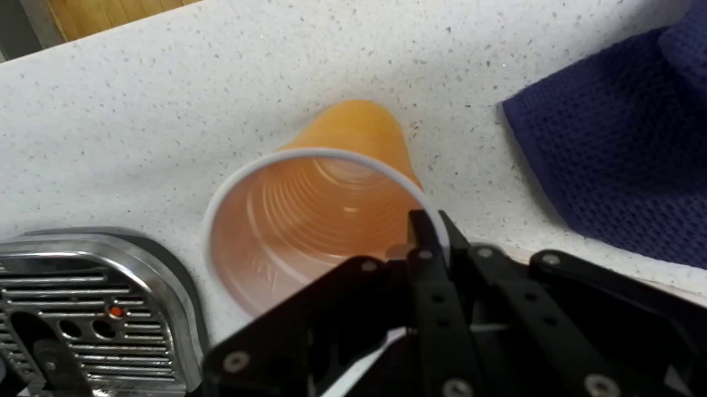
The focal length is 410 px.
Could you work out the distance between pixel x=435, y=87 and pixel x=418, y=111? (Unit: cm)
approximately 1.6 centimeters
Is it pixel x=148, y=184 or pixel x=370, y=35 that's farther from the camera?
pixel x=148, y=184
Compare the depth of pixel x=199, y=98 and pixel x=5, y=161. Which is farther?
pixel x=5, y=161
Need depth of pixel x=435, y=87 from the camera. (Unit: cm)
approximately 23.3 centimeters
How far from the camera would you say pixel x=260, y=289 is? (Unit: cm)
approximately 18.1 centimeters
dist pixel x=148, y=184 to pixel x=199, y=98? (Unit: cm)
approximately 8.3 centimeters
